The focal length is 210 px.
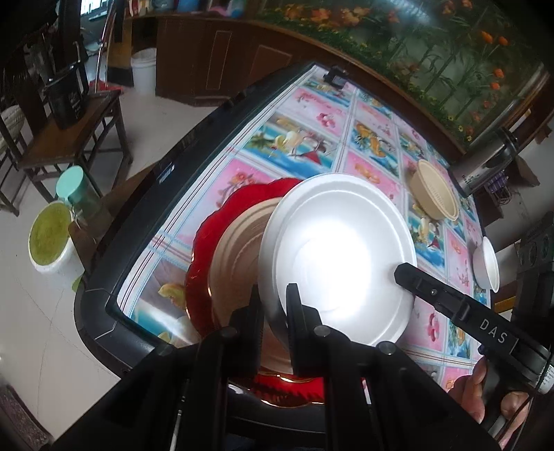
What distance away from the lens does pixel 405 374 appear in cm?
5.2

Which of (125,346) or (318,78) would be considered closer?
(125,346)

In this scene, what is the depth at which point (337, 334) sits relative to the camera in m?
0.076

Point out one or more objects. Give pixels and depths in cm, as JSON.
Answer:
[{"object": "red plate", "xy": [211, 236], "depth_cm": 15.4}]

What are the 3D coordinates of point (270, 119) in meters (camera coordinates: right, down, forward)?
(-0.007, -0.186, 0.308)

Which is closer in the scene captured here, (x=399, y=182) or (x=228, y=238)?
(x=228, y=238)

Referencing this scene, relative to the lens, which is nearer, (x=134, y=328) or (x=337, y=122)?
(x=134, y=328)

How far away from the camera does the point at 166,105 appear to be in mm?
1231

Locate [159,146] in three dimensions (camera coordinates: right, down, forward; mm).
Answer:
(-697, -533, 1074)

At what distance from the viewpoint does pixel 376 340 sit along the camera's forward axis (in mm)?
135

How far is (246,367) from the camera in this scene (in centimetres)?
6.7

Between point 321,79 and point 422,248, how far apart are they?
1.637ft

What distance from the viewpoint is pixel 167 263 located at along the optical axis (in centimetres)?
17.6

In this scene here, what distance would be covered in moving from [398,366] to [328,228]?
119mm

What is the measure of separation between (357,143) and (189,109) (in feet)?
4.617

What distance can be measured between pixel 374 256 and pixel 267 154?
7.48 inches

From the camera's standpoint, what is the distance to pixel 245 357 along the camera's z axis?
70 mm

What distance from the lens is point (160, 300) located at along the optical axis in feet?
0.526
